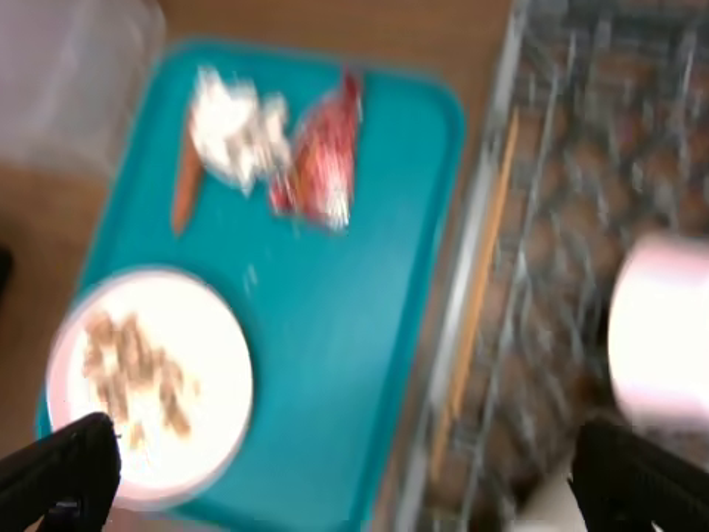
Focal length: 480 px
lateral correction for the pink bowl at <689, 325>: right
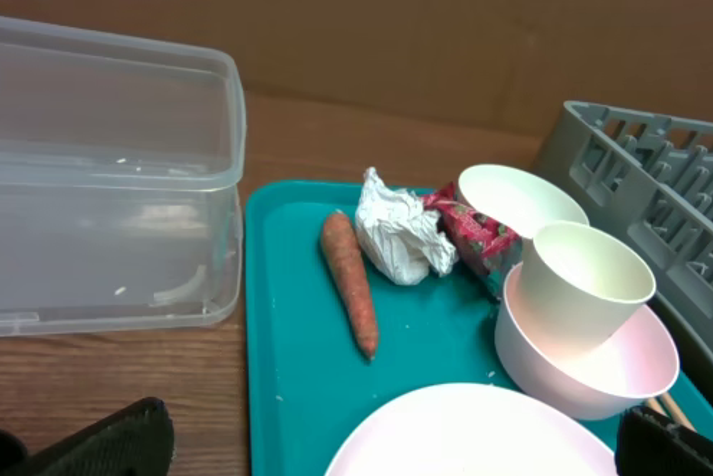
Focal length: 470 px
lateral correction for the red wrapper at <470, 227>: right
